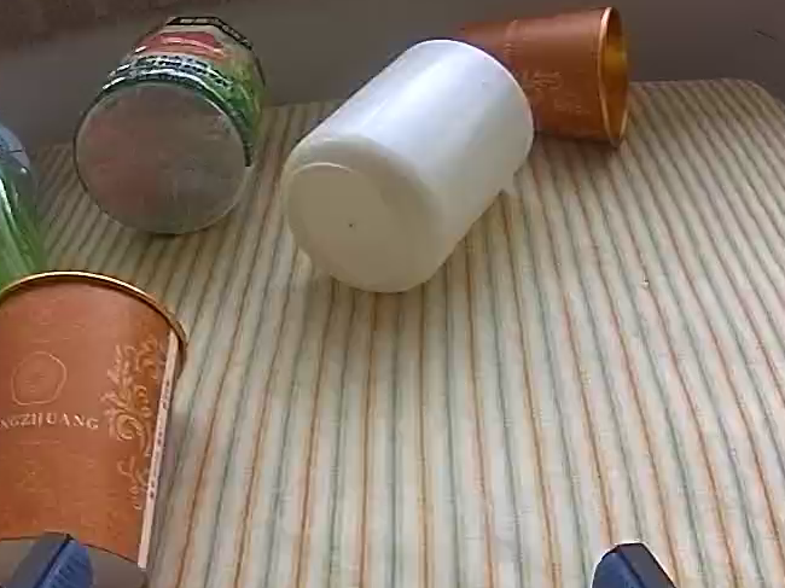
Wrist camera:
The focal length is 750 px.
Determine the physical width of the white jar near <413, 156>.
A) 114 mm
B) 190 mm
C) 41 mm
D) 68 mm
D
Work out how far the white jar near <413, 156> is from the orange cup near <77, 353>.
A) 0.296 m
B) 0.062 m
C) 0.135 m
C
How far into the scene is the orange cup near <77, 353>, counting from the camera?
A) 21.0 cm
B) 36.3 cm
A
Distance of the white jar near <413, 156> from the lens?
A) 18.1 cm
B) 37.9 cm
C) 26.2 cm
C
